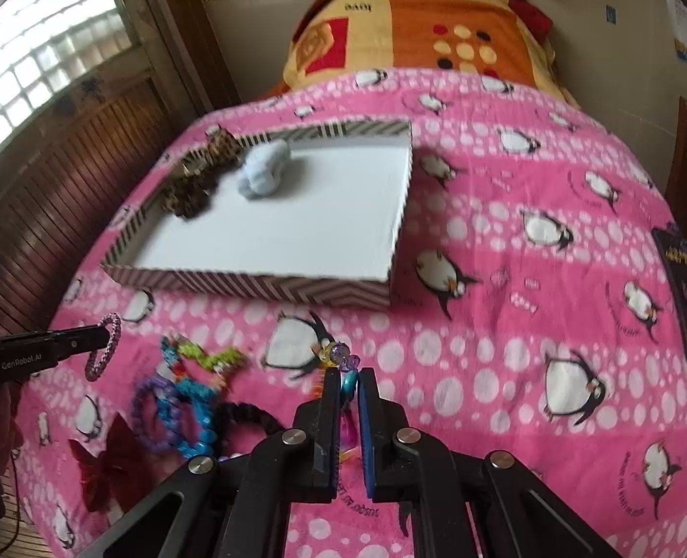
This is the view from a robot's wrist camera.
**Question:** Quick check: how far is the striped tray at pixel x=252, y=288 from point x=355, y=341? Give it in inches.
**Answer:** 3.4 inches

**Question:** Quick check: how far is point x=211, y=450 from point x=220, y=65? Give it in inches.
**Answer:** 36.2 inches

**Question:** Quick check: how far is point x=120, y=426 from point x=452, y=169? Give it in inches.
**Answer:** 15.3 inches

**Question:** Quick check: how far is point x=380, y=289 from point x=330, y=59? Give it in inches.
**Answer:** 18.8 inches

